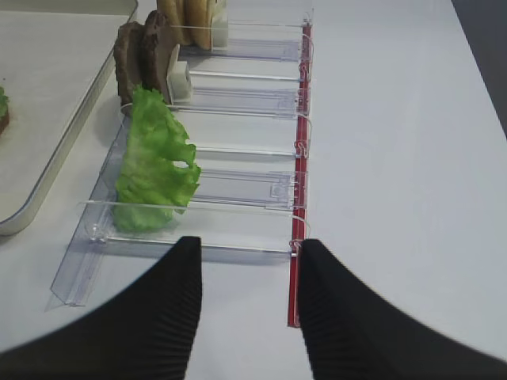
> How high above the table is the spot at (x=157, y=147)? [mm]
72 mm.
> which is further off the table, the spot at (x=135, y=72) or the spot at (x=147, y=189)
The spot at (x=135, y=72).
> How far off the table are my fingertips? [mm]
175 mm.
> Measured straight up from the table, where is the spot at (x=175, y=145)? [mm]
79 mm.
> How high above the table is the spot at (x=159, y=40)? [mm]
83 mm.
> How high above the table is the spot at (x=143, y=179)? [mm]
46 mm.
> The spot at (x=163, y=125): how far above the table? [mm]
86 mm.
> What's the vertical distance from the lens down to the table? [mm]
287 mm.
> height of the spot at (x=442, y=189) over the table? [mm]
0 mm.
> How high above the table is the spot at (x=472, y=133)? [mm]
0 mm.
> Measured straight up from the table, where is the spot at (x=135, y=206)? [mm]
26 mm.
